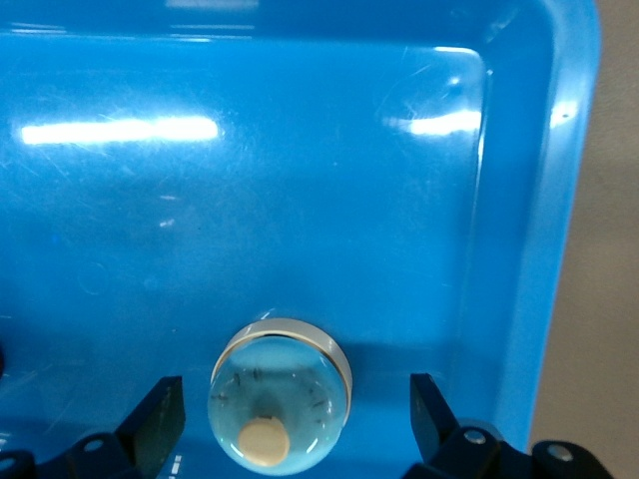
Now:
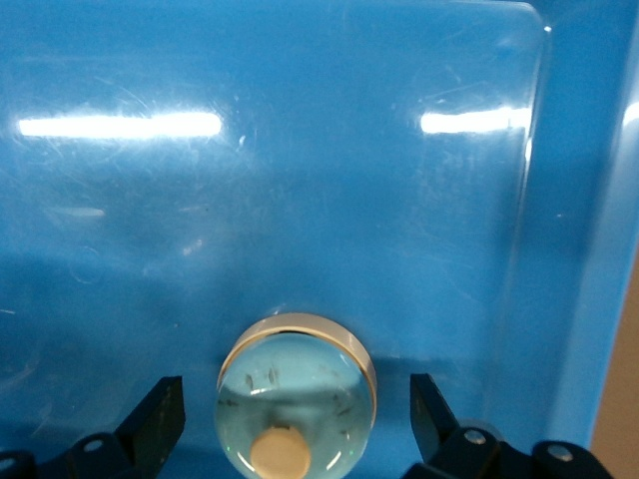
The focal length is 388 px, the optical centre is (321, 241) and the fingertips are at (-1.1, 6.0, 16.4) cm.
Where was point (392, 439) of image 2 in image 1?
[368, 428]
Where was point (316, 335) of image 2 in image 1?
[295, 338]
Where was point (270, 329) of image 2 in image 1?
[256, 333]
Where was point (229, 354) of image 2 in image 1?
[221, 355]
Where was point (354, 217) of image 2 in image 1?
[332, 225]
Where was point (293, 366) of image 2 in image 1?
[275, 364]
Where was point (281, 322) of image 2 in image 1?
[266, 326]
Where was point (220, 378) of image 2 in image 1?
[213, 377]
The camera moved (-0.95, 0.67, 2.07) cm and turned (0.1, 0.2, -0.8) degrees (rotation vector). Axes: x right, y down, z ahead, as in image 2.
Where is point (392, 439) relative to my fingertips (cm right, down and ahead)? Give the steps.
In image 1: (368, 428)
Lens distortion: small
With the camera's turn undone = (368, 428) rotated by (-0.1, -0.2, 0.8) degrees = (364, 429)
Disparity in x = 364 - 392 = -28 px
Pixels from centre = 364 - 321 = 43 px
Depth = (focal length · move right - pixels from centre · move ahead) / disparity = (388 · (-0.95) - 43 · 2.07) / (-28) = (-368.6 - 89.01) / (-28) = -457.61 / (-28) = 16.3 cm
Right of the camera = (x - centre x) · depth / focal length = (392 - 321) · 16.3 / 388 = 3.0 cm
Down from the camera = (y - centre y) · depth / focal length = (439 - 241) · 16.3 / 388 = 8.3 cm
From the fingertips = (right, down, depth) - fingertips = (3.0, 8.3, 16.3) - (-1.1, 6.0, 16.4) = (4.1, 2.3, -0.1) cm
Between the fingers? no
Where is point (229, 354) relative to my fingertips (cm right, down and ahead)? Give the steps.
In image 1: (221, 355)
Lens distortion: small
With the camera's turn undone = (221, 355) rotated by (-0.1, -0.2, 0.8) degrees = (218, 354)
Disparity in x = 218 - 229 = -11 px
Pixels from centre = 218 - 321 = -103 px
Depth = (focal length · move right - pixels from centre · move ahead) / disparity = (388 · (-0.95) - (-103) · 2.07) / (-11) = (-368.6 - (-213.21)) / (-11) = -155.39 / (-11) = 14.1 cm
Right of the camera = (x - centre x) · depth / focal length = (229 - 321) · 14.1 / 388 = -3.3 cm
Down from the camera = (y - centre y) · depth / focal length = (354 - 241) · 14.1 / 388 = 4.1 cm
From the fingertips = (right, down, depth) - fingertips = (-3.3, 4.1, 14.1) - (-1.1, 6.0, 16.4) = (-2.2, -1.9, -2.3) cm
Between the fingers? no
